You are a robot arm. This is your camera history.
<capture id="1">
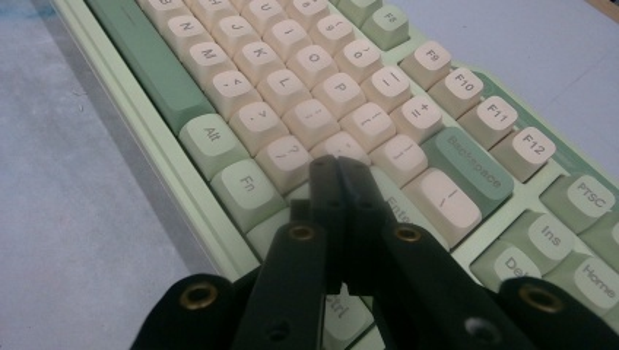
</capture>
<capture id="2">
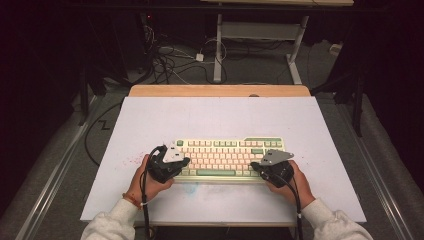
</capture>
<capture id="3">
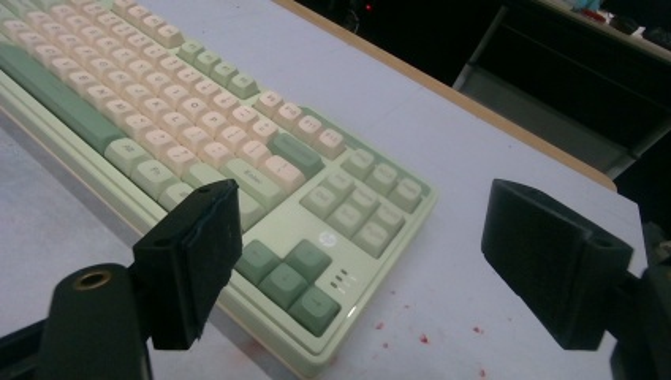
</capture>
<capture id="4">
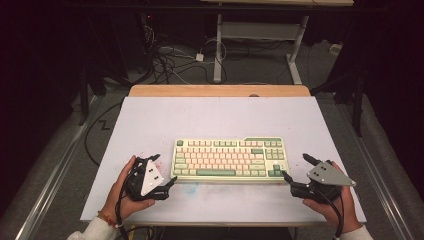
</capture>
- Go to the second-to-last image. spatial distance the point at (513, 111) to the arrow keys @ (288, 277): 65 inches.
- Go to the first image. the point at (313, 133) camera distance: 5 inches.
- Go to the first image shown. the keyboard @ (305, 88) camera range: 5 inches.
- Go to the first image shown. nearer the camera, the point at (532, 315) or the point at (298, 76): The point at (532, 315).
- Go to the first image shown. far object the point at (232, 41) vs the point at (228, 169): The point at (232, 41).
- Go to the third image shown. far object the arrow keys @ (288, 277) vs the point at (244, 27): The point at (244, 27).
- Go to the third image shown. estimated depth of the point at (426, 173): 12 inches.
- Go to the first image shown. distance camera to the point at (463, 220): 4 inches.
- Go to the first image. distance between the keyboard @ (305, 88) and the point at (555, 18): 10 inches.
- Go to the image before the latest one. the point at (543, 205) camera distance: 3 inches.
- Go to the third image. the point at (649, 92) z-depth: 49 inches.
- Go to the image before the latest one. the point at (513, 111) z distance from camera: 60 inches.
